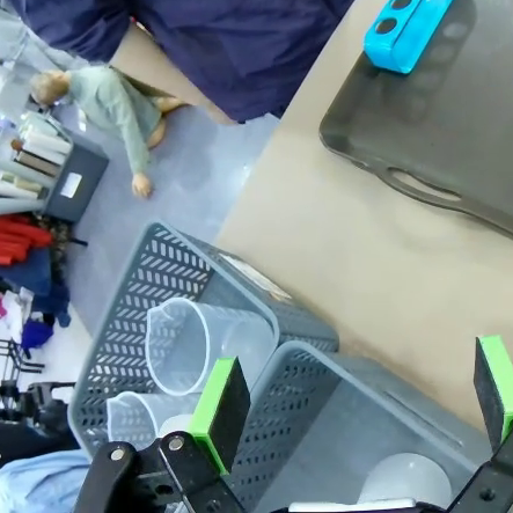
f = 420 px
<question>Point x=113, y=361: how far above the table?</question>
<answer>approx. 96mm</answer>
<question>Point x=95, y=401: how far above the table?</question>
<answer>approx. 99mm</answer>
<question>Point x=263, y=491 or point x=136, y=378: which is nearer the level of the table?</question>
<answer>point x=263, y=491</answer>
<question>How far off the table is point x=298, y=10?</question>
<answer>approx. 32mm</answer>
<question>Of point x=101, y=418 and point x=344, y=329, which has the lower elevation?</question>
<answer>point x=344, y=329</answer>
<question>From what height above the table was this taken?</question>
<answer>approx. 398mm</answer>
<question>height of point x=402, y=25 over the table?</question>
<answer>approx. 63mm</answer>
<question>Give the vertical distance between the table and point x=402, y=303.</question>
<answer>approx. 0mm</answer>
